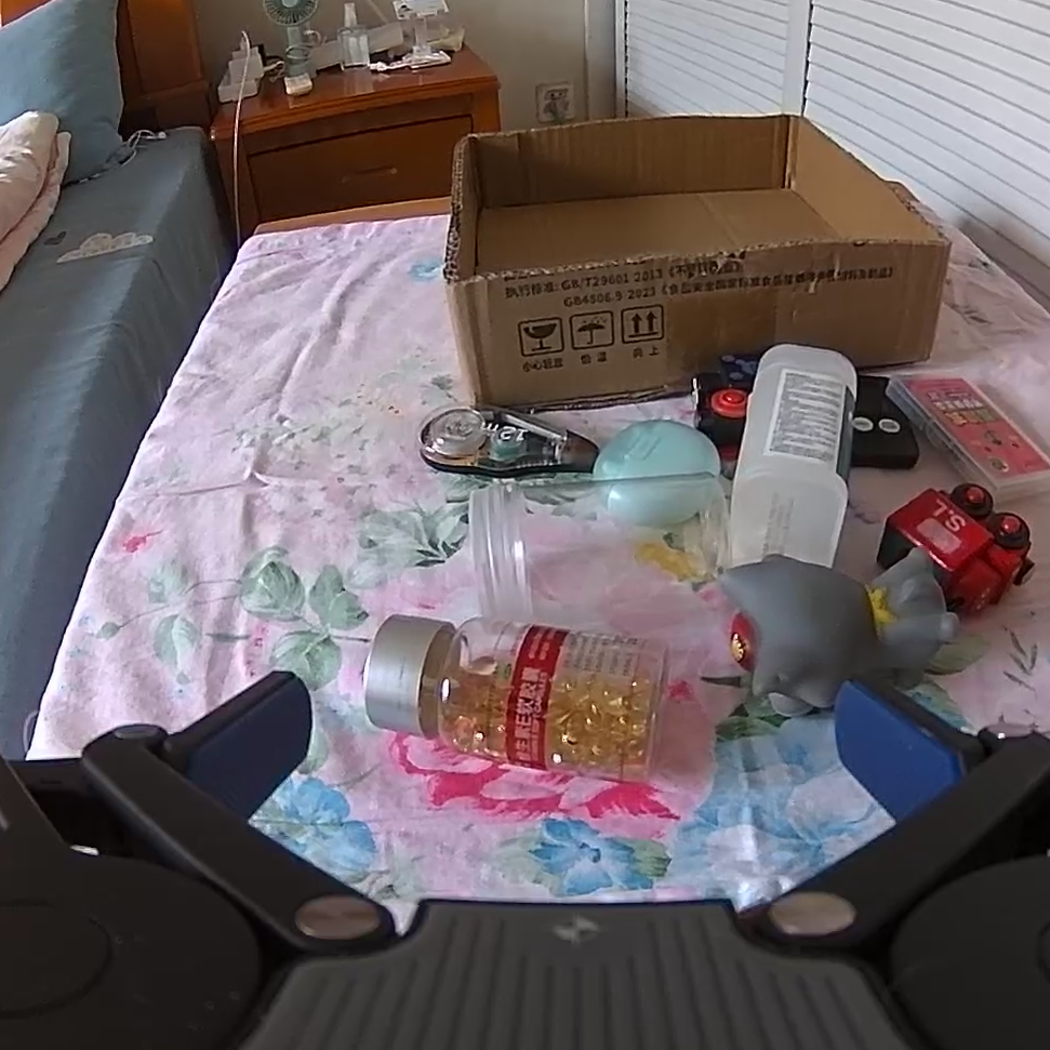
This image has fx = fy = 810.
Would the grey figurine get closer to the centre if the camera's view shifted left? no
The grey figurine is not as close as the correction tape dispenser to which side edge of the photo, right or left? left
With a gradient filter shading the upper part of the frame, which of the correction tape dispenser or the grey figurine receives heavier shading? the correction tape dispenser
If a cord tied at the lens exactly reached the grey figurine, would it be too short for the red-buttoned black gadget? yes
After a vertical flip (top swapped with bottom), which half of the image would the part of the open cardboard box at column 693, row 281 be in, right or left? right
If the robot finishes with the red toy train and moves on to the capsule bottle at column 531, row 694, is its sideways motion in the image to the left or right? left
